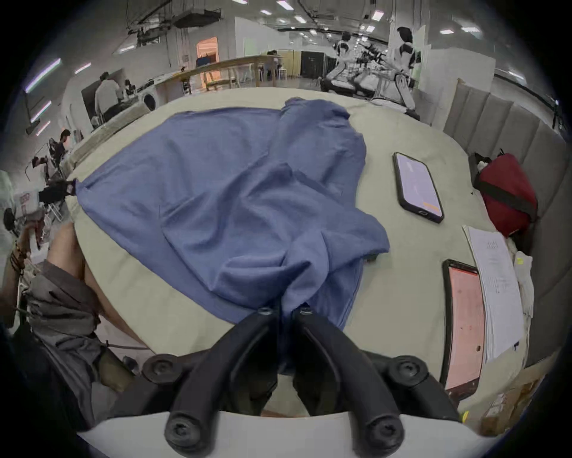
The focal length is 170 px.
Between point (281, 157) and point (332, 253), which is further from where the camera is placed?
point (281, 157)

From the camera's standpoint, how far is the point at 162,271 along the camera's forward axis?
11.9 cm

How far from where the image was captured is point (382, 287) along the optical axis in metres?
0.127

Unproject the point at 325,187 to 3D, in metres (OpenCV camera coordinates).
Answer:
(0.046, -0.049, 0.193)

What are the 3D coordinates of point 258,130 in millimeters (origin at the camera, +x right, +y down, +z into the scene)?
(-55, -193, 293)

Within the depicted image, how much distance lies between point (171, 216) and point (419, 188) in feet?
1.103

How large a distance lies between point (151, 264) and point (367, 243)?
7.70 inches

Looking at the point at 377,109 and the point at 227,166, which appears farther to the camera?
the point at 377,109

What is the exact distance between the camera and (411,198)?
19.2 cm

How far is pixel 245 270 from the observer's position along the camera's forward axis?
0.366ft

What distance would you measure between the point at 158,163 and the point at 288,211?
283 millimetres

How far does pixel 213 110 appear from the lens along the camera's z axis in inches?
15.87

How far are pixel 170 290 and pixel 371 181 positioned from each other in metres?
0.270

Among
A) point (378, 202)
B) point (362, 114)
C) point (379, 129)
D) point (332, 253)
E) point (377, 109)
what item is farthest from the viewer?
point (377, 109)

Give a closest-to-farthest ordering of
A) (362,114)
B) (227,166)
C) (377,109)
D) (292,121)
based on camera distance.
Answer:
(227,166), (292,121), (362,114), (377,109)

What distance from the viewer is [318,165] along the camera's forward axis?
204 millimetres

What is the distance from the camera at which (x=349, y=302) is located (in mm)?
121

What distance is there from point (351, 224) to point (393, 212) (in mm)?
77

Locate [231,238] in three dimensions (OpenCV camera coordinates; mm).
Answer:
(-47, 8, 140)

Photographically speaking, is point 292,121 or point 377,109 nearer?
point 292,121

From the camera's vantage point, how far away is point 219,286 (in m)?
0.110

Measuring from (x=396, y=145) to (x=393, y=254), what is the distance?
30.0cm

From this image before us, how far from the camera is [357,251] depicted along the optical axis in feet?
0.427
